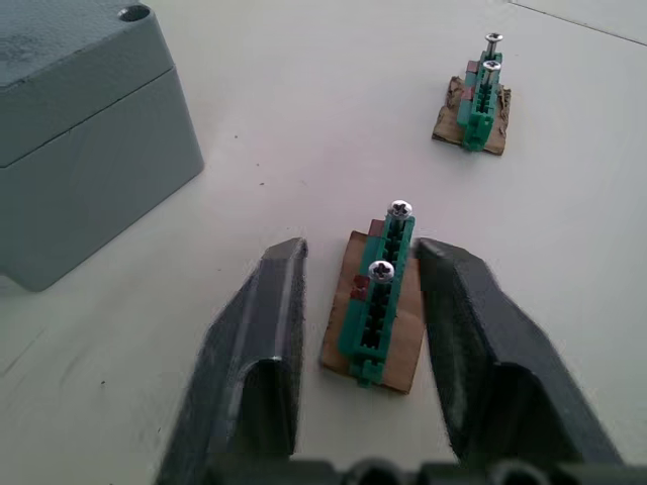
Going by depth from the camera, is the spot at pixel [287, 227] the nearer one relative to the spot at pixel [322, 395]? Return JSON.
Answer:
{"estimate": false}
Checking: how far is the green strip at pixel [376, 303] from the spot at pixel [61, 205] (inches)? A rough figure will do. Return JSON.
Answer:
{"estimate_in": 4}
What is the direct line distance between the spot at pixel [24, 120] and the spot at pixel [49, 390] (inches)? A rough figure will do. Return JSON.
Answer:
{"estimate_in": 3}
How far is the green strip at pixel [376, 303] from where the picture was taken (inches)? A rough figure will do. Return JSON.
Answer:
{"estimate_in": 4}
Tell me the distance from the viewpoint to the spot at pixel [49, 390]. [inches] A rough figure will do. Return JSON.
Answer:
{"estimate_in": 4}
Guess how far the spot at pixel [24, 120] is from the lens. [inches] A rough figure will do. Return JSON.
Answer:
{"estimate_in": 4}
